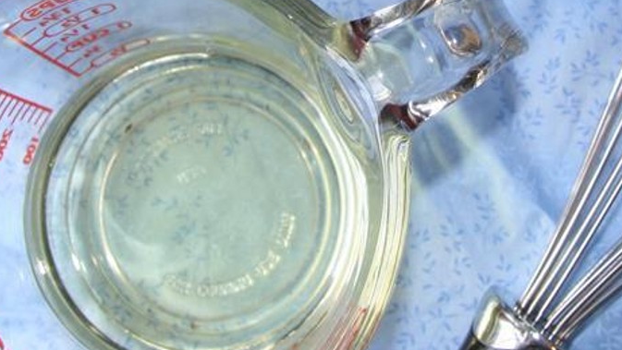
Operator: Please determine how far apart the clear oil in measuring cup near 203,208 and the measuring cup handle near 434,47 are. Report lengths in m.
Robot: 0.089 m
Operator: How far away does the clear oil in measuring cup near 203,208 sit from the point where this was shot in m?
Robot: 0.494 m
